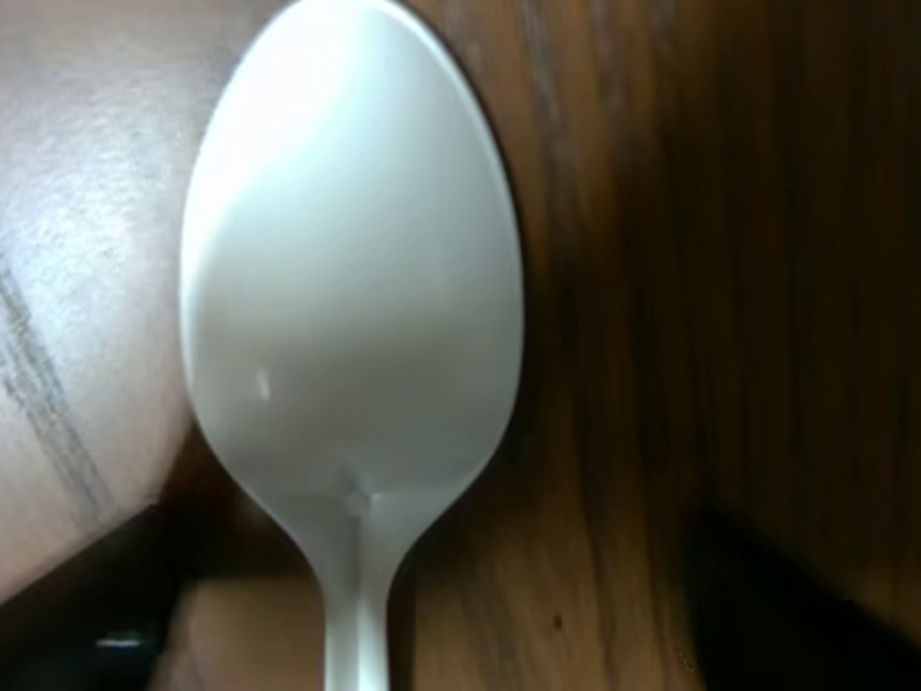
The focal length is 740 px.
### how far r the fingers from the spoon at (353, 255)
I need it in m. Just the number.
0.041

